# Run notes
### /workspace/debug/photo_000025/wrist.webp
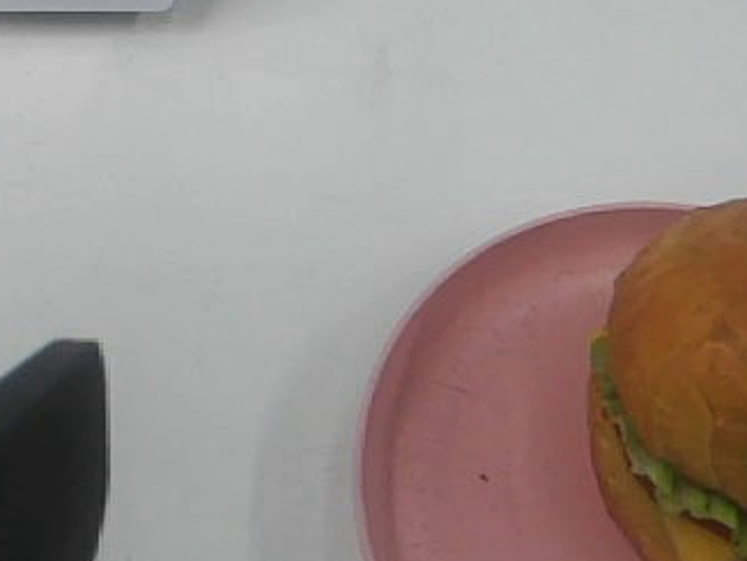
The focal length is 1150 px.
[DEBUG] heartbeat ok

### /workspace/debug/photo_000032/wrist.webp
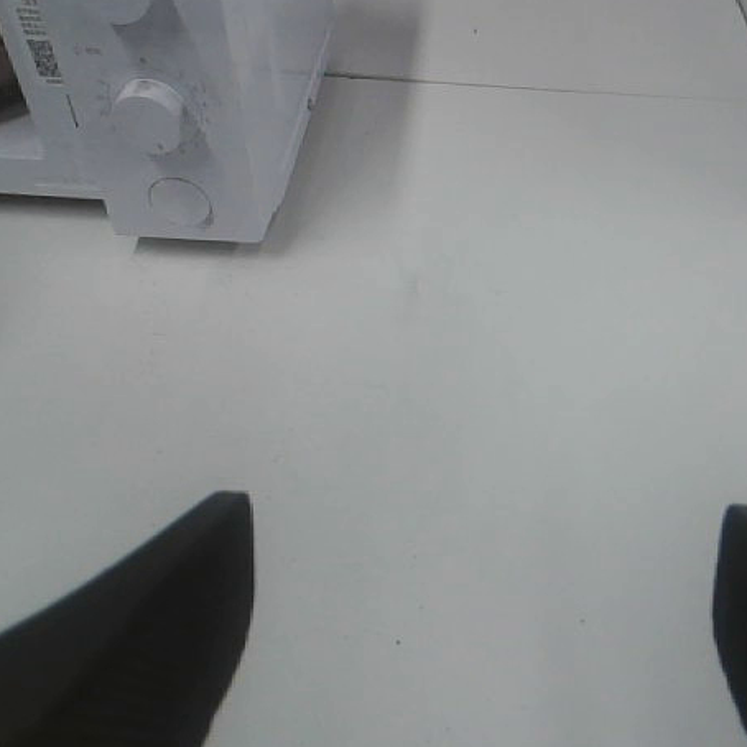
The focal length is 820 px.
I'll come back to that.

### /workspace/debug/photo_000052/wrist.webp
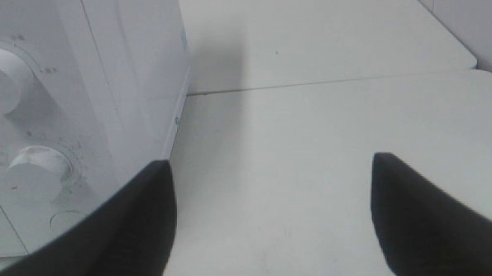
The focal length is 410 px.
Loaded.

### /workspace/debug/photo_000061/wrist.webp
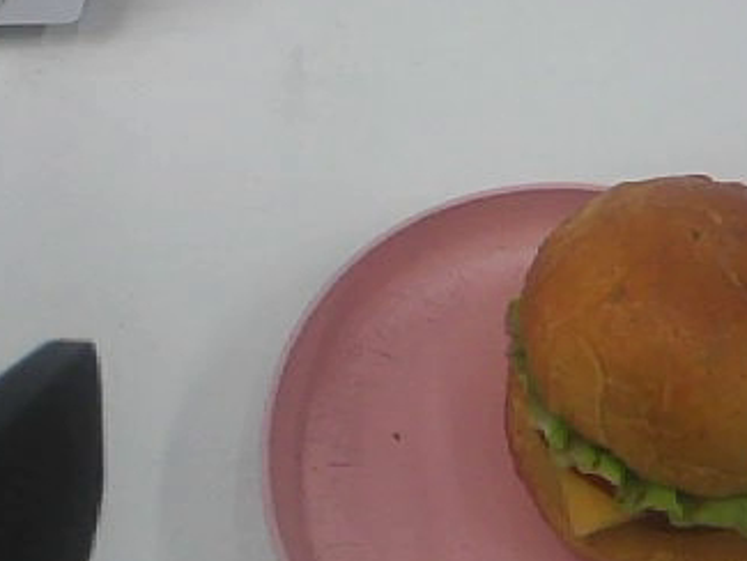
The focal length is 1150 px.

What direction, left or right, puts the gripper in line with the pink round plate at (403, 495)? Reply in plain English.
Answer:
Left, no doubt.
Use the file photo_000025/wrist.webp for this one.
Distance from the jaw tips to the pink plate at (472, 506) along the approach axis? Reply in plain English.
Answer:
Roughly 0.200m ahead of the tips.
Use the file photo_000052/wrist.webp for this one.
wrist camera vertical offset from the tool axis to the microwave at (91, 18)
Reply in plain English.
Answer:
Looks like 0.011m up.
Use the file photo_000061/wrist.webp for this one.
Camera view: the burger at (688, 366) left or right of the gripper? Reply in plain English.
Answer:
From what I can see, right.
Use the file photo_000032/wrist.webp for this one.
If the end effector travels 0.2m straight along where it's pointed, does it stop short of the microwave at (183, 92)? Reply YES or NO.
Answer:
YES
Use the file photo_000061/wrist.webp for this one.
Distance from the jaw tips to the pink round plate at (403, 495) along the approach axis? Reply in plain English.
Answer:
0.202m along the approach axis.
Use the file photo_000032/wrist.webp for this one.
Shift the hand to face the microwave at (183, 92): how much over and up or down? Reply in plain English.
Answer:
0.157m to the left and 0.039m up.
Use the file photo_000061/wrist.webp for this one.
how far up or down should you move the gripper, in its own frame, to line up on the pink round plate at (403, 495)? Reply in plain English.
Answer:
Move 0.168m down.
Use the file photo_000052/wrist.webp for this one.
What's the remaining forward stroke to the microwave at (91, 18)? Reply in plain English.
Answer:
0.169m.
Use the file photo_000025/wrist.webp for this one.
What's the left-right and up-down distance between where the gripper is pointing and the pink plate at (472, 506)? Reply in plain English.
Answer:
The move is 0.012m to the right and 0.172m down.
